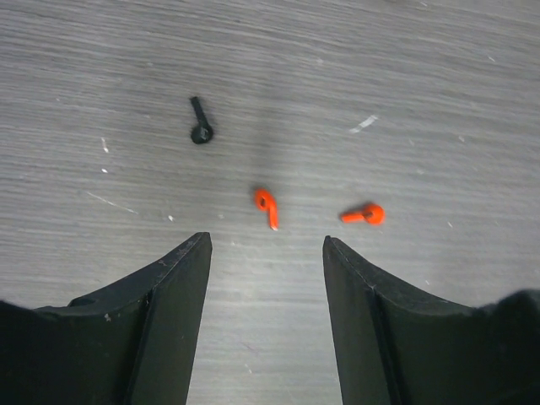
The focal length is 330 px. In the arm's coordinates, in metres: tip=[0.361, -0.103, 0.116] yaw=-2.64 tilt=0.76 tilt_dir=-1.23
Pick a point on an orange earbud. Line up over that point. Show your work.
Orange earbud: at (265, 202)
Where the gripper would land: (246, 208)
Error right in the image: about 0.014 m
Error up in the image: about 0.006 m
Image right, in the arm's axes = (cos(yaw), sin(yaw)) = (cos(-2.64), sin(-2.64)) = (-0.877, -0.481)
Image up, in the arm's axes = (-sin(yaw), cos(yaw)) = (0.481, -0.877)
Move = error right * image right + error up * image up = 0.014 * (-0.877, -0.481) + 0.006 * (0.481, -0.877) = (-0.009, -0.012) m
Target = tip + move = (0.361, -0.103) + (-0.009, -0.012) = (0.352, -0.115) m
Distance to move = sqrt((-0.009)^2 + (-0.012)^2) = 0.015 m
Lined up before the move (within 0.02 m)? 0.015 < 0.02, so yes
